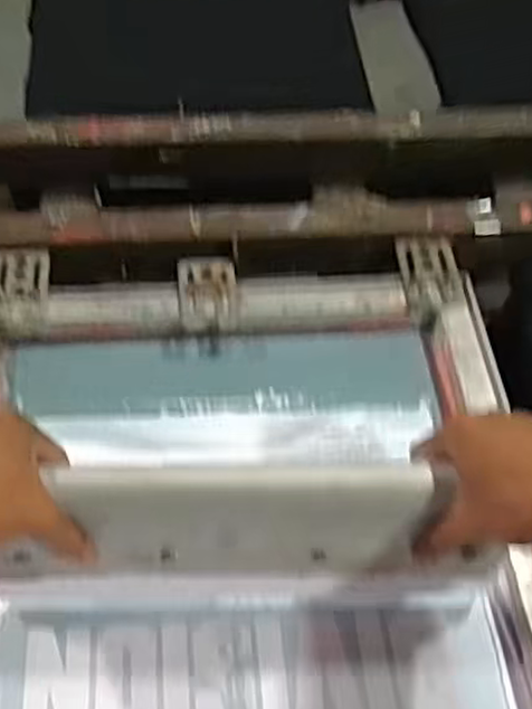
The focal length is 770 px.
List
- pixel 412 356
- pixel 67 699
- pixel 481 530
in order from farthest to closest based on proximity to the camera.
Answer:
pixel 412 356 > pixel 67 699 > pixel 481 530

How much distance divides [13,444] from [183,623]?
0.204 m

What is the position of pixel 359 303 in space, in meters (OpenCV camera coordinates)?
(0.082, -0.044, 0.707)

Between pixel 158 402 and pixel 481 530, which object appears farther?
pixel 158 402

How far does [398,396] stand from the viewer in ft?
2.222

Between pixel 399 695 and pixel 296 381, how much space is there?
0.269 meters

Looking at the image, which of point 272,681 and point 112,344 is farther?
point 112,344

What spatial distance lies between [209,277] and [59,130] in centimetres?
24.1

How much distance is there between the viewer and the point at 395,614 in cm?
56.2

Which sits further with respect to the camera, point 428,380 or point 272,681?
point 428,380

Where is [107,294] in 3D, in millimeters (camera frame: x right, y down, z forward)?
(-143, -54, 695)

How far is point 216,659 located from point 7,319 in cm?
34.4

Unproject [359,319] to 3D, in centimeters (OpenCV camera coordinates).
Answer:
(8.1, -3.0, 69.8)

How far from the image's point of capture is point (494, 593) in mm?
573

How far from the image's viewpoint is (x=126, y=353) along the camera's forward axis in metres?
0.670

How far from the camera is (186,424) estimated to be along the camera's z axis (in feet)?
2.130

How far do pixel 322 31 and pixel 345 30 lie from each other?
0.097ft

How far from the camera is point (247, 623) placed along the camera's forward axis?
0.547m

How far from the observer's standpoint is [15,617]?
0.530 meters

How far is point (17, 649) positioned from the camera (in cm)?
51.8

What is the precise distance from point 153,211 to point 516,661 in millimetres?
493

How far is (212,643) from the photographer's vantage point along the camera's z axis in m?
0.534

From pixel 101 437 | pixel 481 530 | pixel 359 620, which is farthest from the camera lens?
pixel 101 437
